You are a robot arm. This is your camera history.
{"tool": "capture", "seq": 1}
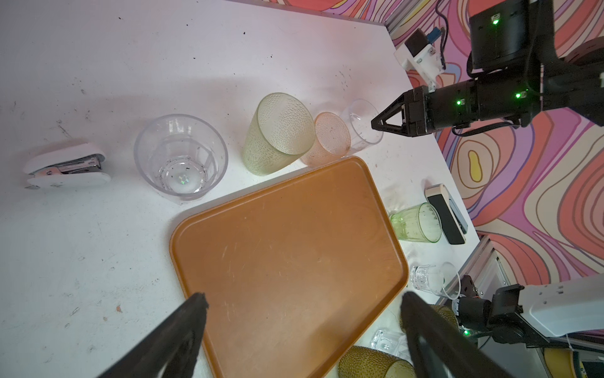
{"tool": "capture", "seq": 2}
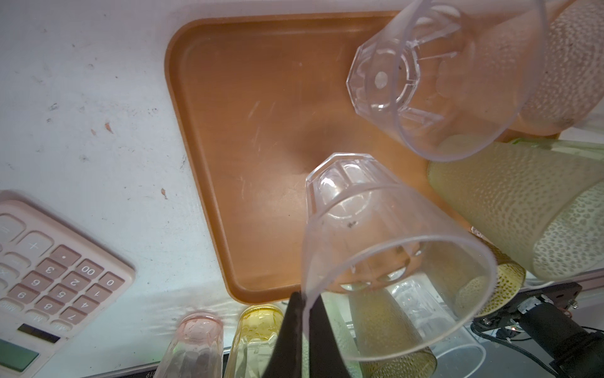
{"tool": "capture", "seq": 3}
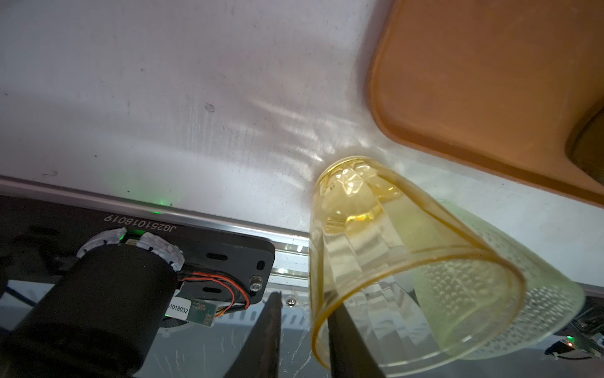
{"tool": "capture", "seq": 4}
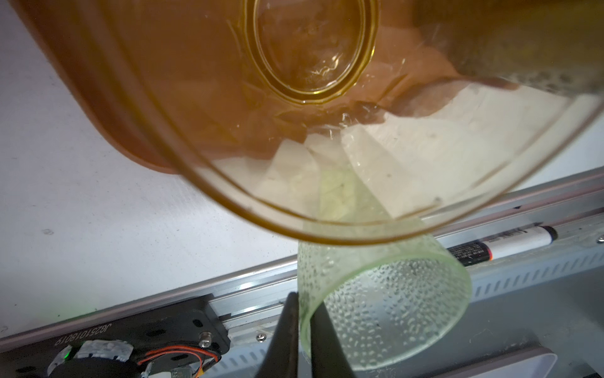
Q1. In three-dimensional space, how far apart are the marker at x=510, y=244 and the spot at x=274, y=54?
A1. ~24.2 cm

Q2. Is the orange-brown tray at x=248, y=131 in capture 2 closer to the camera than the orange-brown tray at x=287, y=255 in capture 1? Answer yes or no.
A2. yes

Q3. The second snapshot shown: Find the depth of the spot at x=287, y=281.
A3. ~26.5 cm

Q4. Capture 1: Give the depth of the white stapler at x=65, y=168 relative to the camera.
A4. ~21.8 cm

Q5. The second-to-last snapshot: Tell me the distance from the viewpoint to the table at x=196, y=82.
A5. ~11.4 cm

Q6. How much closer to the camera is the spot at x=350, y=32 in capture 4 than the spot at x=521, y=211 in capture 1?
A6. 48.8 cm

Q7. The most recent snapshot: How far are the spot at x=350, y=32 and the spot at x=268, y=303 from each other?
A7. ~20.0 cm

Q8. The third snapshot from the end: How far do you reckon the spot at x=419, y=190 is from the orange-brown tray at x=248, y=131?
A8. ~19.5 cm

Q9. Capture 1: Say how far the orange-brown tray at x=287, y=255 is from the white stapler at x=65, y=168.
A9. ~27.4 cm

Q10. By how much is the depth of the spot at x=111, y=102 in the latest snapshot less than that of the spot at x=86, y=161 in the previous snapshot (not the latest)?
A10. 2.8 cm

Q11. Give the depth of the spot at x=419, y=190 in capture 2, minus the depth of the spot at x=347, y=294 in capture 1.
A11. -12.6 cm

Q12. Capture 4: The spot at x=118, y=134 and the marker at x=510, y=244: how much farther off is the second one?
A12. ~8.4 cm

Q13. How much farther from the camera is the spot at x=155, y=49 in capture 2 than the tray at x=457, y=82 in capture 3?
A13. 3.2 cm

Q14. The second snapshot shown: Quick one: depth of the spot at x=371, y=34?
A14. ~16.9 cm

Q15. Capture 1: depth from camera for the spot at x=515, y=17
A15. ~23.2 cm

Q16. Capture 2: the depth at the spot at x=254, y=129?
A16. ~18.5 cm

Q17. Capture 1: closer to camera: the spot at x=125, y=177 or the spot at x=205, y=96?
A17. the spot at x=125, y=177

